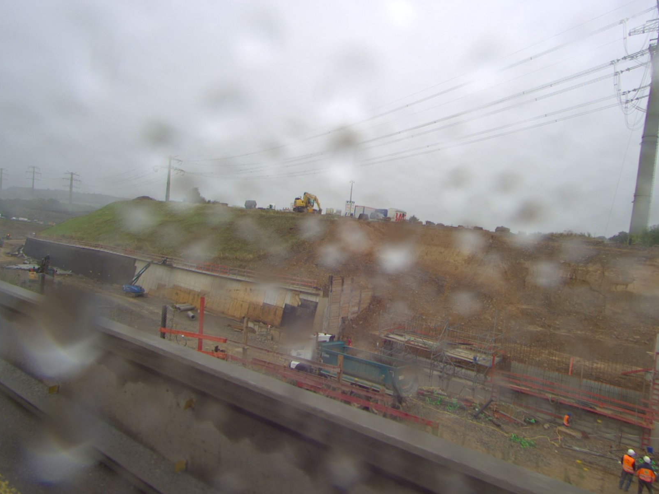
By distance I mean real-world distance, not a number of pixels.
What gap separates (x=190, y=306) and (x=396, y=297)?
2824 cm

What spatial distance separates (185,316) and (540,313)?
42.5 meters

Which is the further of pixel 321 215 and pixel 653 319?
pixel 321 215

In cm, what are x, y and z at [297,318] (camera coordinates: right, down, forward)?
(-356, 781, 4624)

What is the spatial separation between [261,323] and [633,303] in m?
42.9

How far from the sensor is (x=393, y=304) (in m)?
52.0

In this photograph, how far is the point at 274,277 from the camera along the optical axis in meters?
49.2

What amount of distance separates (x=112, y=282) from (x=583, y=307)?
7802cm

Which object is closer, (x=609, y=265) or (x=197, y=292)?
(x=609, y=265)

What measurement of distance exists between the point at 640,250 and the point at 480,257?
20.0 metres

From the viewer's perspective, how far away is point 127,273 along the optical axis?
76009mm

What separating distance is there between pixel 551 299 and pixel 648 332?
10.4m

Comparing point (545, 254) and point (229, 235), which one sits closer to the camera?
point (545, 254)

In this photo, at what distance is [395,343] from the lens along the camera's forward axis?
38366 mm

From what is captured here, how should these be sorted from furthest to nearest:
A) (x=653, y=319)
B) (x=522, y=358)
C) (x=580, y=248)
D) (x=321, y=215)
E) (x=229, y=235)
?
1. (x=229, y=235)
2. (x=321, y=215)
3. (x=580, y=248)
4. (x=653, y=319)
5. (x=522, y=358)

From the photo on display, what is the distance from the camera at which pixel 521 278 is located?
51723mm

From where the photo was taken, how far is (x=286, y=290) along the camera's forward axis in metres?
48.3

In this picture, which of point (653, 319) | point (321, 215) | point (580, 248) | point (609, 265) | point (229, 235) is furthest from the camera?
point (229, 235)

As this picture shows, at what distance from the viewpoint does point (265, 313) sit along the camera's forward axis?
4987cm

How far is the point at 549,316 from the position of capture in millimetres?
45550

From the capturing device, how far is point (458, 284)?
170 ft

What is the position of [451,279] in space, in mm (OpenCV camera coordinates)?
(16251, 4169, 53372)

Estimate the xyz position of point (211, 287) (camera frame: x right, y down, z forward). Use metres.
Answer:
(-16.37, 5.41, 57.78)
